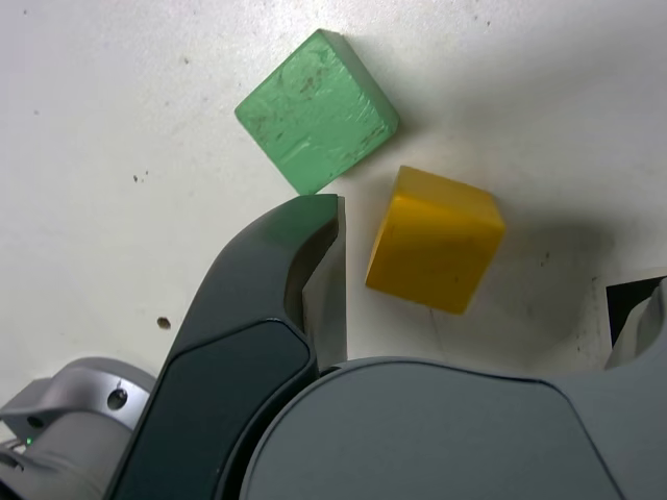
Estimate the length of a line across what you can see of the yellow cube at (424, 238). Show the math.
True size: about 4.0 cm
Edges: (381, 224), (491, 260)
Apparent size = sqrt((491 - 381)^2 + (260 - 224)^2) = 116 px
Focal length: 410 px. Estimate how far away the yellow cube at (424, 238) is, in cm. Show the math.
Distance = focal length * true size / apparent size = 410 * 4.0 / 116 = 14.1 cm
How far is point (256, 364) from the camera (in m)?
0.068
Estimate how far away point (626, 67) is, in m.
0.143
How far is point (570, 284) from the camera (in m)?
0.183
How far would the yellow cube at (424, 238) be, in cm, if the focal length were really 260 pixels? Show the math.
Distance = focal length * true size / apparent size = 260 * 4.0 / 116 = 9.0 cm
